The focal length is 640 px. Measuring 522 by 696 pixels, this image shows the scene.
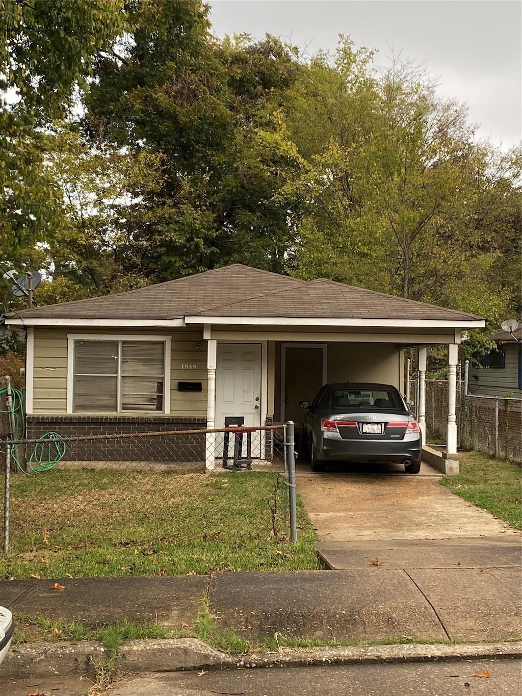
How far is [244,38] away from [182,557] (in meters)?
27.8

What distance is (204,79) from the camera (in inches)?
998

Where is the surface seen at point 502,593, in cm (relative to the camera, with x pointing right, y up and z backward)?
(182, -185, -479)

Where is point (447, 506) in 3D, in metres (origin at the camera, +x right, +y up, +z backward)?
(2.44, -2.07, -8.30)

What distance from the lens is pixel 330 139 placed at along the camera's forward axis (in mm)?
19188

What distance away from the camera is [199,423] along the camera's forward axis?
12.0 meters

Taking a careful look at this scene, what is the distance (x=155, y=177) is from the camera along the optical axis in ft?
75.3

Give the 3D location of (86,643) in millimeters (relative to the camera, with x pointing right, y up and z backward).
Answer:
(-1087, -1843, -3971)

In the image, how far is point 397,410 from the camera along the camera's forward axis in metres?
10.3

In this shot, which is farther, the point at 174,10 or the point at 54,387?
the point at 174,10

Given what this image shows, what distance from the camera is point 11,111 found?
11.2 m

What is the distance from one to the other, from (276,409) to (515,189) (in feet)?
39.7

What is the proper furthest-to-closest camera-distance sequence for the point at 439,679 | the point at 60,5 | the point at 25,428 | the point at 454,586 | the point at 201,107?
1. the point at 201,107
2. the point at 25,428
3. the point at 60,5
4. the point at 454,586
5. the point at 439,679

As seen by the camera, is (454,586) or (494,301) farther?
(494,301)

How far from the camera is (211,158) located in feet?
81.4

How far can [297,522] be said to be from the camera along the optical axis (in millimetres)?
7195

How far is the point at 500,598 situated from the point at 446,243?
1438cm

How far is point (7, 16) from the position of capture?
27.8ft

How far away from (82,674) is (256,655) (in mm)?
1057

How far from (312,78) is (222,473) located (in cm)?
1471

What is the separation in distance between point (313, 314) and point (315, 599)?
20.9ft

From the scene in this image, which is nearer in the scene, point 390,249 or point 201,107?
point 390,249

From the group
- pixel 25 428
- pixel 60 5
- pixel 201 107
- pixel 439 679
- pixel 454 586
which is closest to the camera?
pixel 439 679
